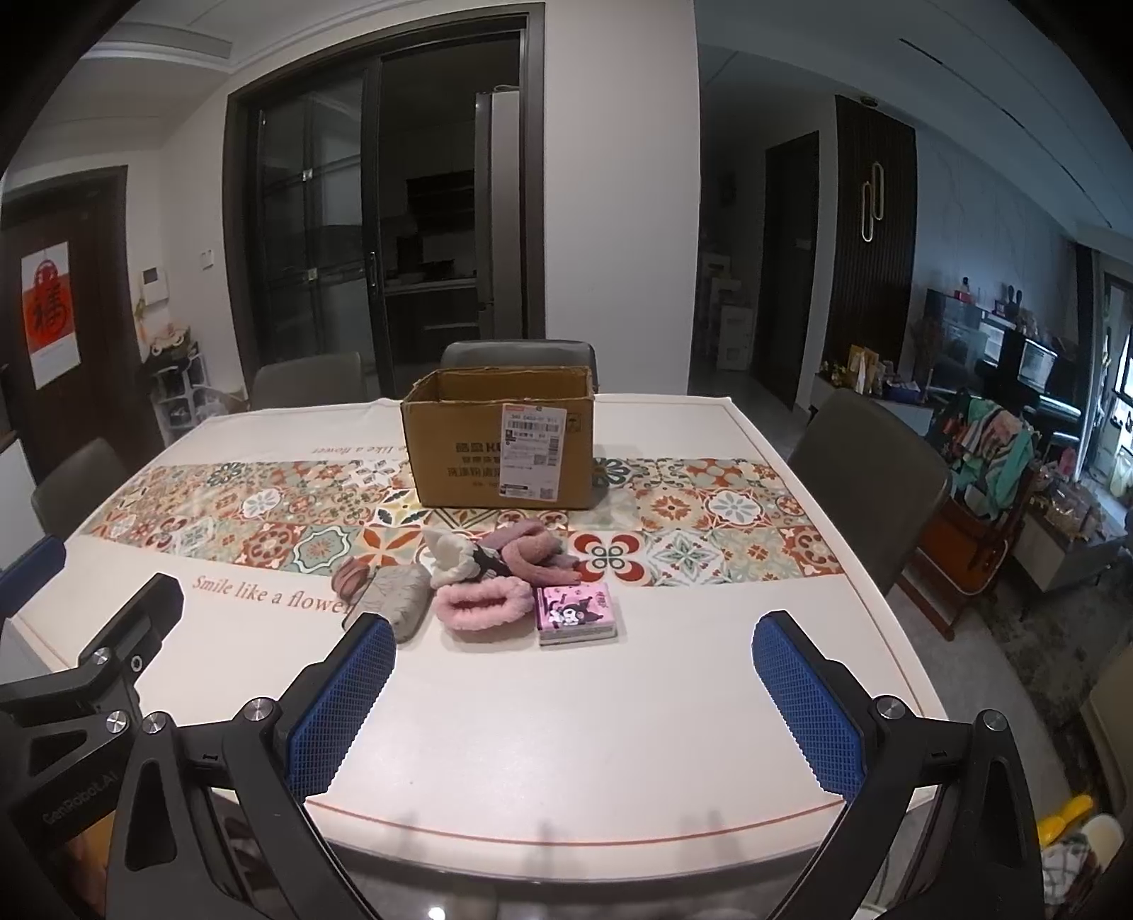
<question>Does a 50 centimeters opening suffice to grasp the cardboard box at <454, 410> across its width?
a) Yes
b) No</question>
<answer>a) Yes</answer>
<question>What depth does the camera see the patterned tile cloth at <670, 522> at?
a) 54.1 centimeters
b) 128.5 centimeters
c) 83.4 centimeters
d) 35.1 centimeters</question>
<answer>a) 54.1 centimeters</answer>
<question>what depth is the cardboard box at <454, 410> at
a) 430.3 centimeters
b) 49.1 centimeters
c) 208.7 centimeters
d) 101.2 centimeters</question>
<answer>b) 49.1 centimeters</answer>
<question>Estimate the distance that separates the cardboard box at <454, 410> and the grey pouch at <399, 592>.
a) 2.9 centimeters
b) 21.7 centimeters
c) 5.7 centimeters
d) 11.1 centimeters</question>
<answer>b) 21.7 centimeters</answer>
